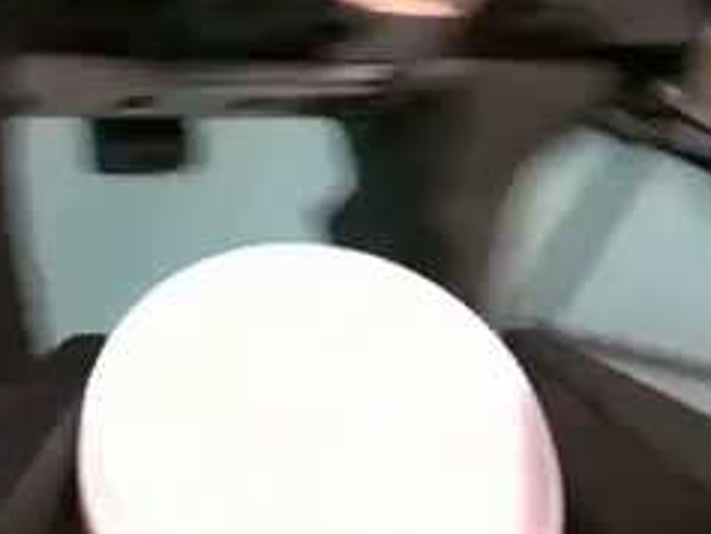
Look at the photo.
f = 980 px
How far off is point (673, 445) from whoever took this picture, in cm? 8.1 centimetres
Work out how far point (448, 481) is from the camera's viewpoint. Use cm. 8.9 centimetres
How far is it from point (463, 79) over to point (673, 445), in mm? 91 millimetres
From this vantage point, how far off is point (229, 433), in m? 0.087 metres
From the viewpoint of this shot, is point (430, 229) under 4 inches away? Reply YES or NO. NO
